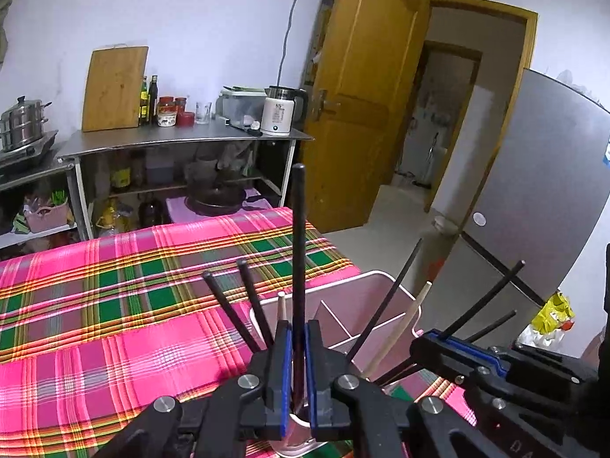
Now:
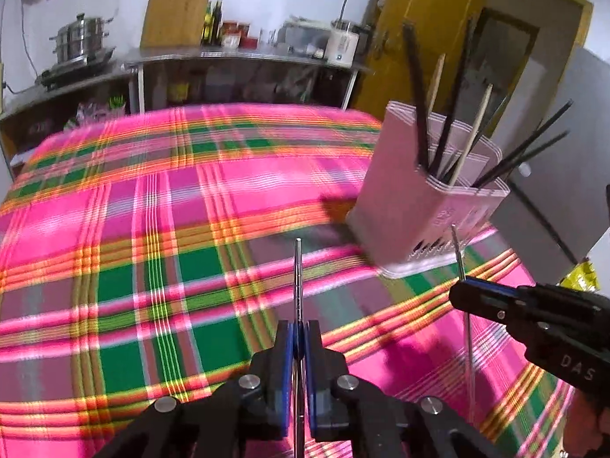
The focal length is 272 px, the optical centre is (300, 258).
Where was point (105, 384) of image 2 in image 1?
out of view
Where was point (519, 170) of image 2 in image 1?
[474, 219]
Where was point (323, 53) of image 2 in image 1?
[259, 125]
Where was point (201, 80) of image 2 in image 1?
[142, 163]
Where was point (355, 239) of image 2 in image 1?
hidden
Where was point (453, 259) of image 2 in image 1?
hidden
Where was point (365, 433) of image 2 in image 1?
on the gripper
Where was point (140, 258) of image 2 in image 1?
[71, 447]
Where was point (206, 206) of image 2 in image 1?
[113, 394]
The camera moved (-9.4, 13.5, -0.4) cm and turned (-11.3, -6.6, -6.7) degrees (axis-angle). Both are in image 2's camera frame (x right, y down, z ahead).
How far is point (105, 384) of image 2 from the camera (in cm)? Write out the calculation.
Same point in image 1: out of view, so can't triangulate
Depth ~ 14.1 cm
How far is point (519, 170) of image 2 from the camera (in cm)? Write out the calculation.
Same point in image 1: (474, 219)
Lens distortion: too large to triangulate
Depth ~ 82.3 cm
